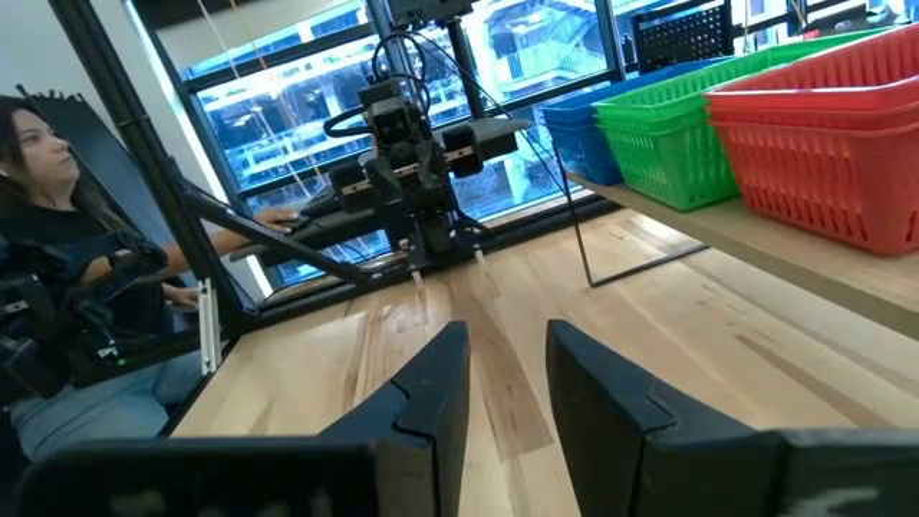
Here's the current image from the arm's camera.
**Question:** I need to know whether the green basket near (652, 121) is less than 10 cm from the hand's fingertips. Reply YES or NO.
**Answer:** NO

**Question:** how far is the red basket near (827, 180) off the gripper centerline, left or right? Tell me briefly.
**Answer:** Roughly 14.3 cm right.

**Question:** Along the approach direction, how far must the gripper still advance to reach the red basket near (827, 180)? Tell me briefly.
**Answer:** The red basket near (827, 180) is 10.1 cm ahead.

